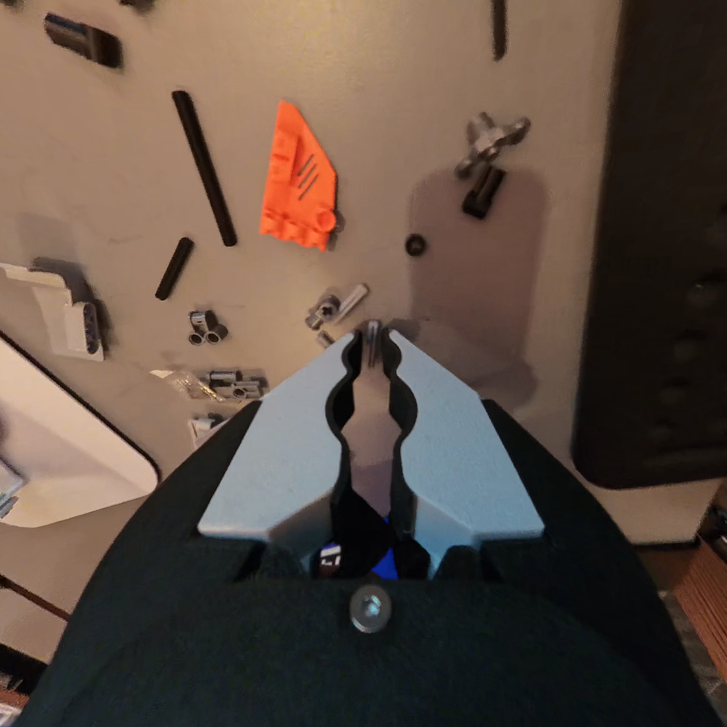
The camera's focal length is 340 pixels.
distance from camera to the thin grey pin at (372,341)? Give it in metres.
0.154 meters

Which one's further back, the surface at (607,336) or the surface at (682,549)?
the surface at (682,549)

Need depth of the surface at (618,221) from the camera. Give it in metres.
0.111 meters

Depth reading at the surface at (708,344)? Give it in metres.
0.121 meters

